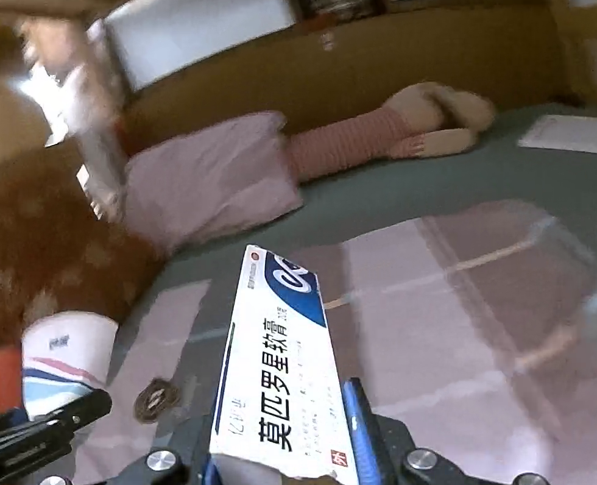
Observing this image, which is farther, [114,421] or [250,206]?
[250,206]

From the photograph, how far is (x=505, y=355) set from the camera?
13.34 inches

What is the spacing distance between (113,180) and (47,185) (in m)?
0.462

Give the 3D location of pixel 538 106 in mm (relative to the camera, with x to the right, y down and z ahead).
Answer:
(989, -606, 1262)

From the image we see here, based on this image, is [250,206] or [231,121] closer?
[250,206]

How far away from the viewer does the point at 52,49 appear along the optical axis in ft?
4.307

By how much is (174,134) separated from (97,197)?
0.433 metres

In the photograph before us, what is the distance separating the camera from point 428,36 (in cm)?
124.3

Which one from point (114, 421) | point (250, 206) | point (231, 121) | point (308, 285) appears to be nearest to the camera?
point (308, 285)

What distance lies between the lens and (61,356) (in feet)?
0.701

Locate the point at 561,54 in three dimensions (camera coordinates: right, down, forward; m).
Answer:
(1.137, -0.877, 1.193)

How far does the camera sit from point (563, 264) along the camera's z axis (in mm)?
415

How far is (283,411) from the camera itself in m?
0.093

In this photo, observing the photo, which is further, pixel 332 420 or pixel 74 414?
pixel 74 414

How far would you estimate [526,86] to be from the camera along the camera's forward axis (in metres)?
1.277

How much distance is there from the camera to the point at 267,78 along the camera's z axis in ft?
4.394

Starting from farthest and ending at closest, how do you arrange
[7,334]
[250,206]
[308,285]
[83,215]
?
[250,206], [83,215], [7,334], [308,285]

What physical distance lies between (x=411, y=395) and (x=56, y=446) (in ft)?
1.039

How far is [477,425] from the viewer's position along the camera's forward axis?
0.920 feet

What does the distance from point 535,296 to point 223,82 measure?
130.5 cm

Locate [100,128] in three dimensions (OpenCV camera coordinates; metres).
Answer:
(-0.705, -0.434, 1.185)

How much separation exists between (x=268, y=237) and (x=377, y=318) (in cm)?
42.1

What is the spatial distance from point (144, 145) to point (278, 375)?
60.35 inches
